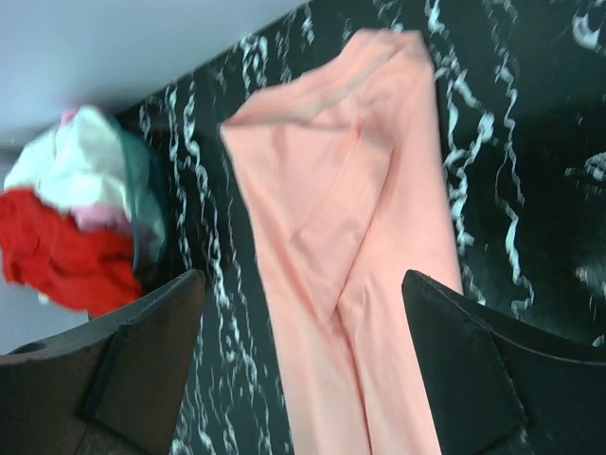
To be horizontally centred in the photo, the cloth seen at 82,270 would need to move right.
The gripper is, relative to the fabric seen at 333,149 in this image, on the left.
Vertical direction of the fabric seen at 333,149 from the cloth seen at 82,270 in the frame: up
